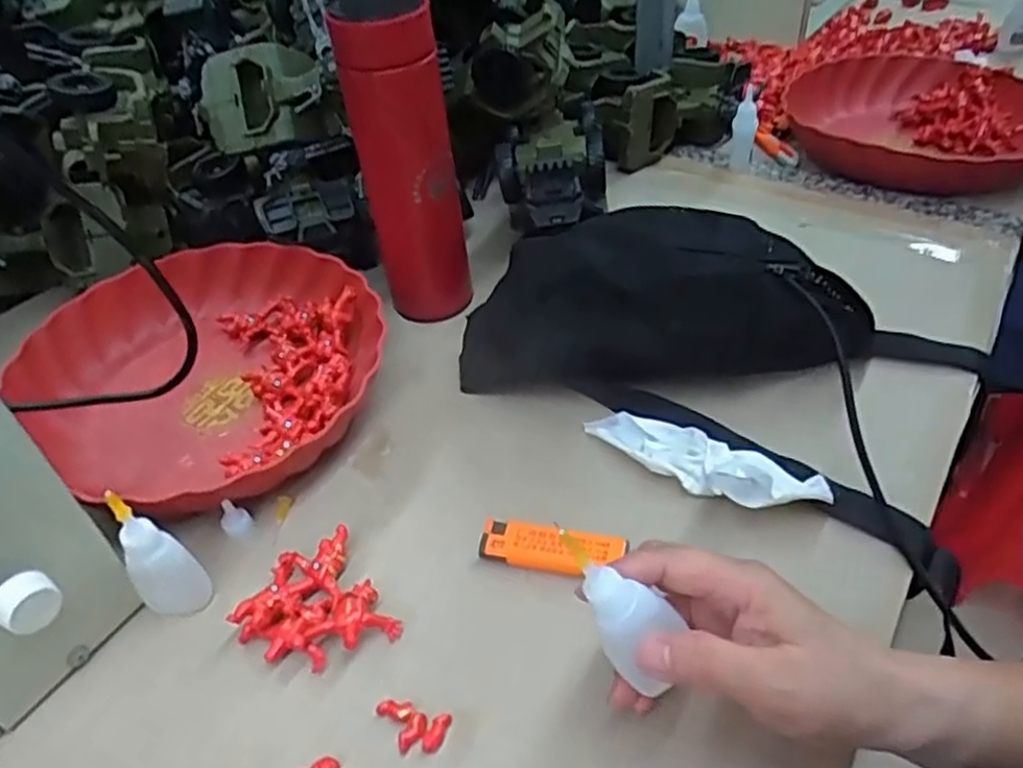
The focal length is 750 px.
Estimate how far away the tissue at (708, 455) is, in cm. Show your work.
Opposite edges: (599, 419), (829, 504)
Physical span ≈ 14.6 cm
Span in pixels = √((829 − 599)² + (504 − 419)²) = 245 px
Depth = focal length × physical span / span in pixels = 750 × 14.6 / 245 = 44.7 cm
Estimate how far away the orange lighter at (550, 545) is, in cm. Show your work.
Opposite edges: (481, 535), (622, 557)
Physical span ≈ 7.9 cm
Span in pixels = √((622 − 481)² + (557 − 535)²) = 143 px
Depth = focal length × physical span / span in pixels = 750 × 7.9 / 143 = 41.4 cm
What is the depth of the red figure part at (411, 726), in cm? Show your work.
Opposite edges: (376, 714), (451, 715)
Physical span ≈ 3.6 cm
Span in pixels = √((451 − 376)² + (715 − 714)²) = 75 px
Depth = focal length × physical span / span in pixels = 750 × 3.6 / 75 = 36.0 cm
